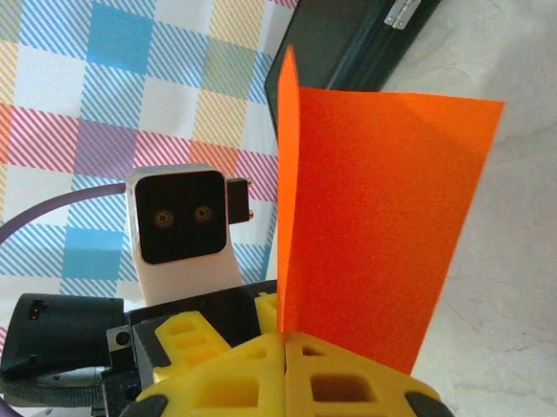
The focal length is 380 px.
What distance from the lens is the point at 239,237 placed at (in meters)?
0.721

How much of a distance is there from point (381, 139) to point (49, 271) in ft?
2.125

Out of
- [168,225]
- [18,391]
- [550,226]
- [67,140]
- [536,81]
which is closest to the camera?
[168,225]

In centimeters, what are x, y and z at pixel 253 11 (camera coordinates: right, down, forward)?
(-4.3, -34.5, 65.8)

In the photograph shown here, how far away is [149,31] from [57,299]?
0.511m

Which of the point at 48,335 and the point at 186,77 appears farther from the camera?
the point at 186,77

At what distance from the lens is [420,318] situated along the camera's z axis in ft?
0.428

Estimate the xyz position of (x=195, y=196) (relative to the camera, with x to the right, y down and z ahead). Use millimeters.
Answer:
(-39, -6, 178)

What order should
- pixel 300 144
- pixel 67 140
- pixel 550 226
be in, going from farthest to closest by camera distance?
pixel 67 140 → pixel 550 226 → pixel 300 144

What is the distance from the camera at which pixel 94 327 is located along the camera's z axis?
222 millimetres

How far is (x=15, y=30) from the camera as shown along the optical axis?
54.1 cm

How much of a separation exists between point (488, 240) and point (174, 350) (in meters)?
0.253

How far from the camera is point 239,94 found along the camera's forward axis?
675mm

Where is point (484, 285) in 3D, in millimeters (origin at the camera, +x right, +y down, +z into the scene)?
(157, 58, 283)

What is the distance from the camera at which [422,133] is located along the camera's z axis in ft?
0.412

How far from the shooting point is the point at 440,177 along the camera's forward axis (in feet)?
0.423

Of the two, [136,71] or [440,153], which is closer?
[440,153]

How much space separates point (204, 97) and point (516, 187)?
20.44 inches

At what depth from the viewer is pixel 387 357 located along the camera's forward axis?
0.129 m

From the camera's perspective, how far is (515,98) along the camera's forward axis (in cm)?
28.1

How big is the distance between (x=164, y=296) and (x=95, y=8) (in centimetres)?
57.0

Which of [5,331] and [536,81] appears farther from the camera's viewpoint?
[5,331]

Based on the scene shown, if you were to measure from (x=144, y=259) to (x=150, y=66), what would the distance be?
530 millimetres
